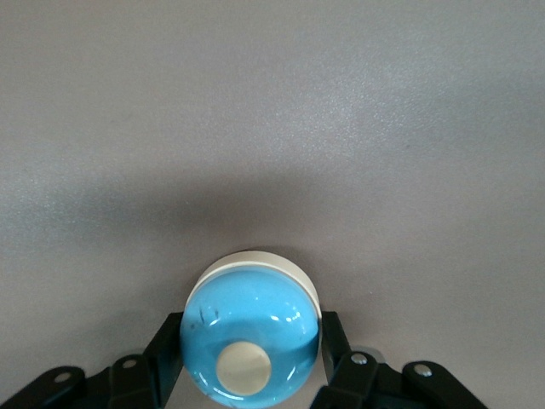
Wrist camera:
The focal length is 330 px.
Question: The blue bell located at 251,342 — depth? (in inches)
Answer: The blue bell located at 251,342 sits about 4.8 inches away.

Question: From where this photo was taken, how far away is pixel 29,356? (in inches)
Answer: About 6.4 inches from the camera.

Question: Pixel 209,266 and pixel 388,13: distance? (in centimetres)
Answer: 13.9 centimetres or so.

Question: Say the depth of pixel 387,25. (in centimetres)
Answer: I'd say 14.4 centimetres.

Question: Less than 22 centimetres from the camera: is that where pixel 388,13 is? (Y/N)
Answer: Y

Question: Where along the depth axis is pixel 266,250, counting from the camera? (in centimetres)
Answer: It's 15.7 centimetres away.

